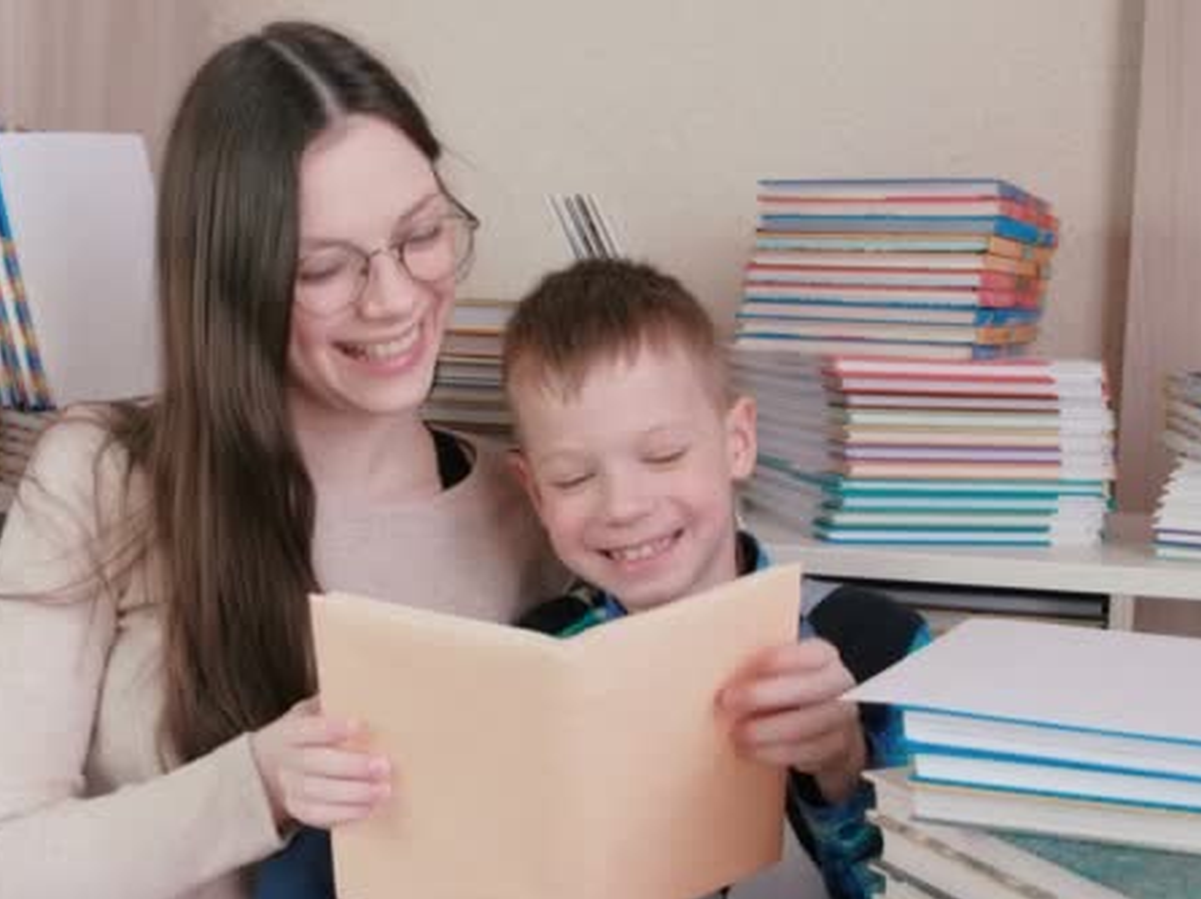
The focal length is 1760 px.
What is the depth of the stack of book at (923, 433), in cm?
172.4
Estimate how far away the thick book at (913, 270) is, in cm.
175.3
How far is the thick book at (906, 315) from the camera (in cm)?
175.3
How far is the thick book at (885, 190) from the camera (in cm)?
174.5
